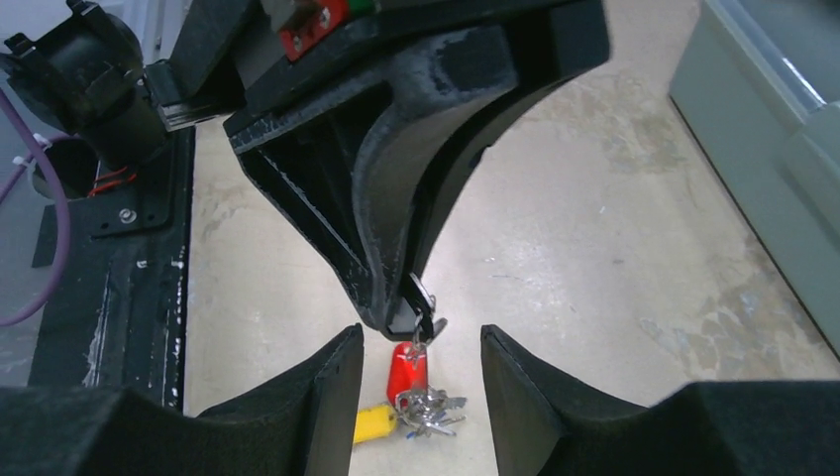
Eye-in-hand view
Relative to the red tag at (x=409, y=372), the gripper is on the right.
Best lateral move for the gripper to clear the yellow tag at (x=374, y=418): right.
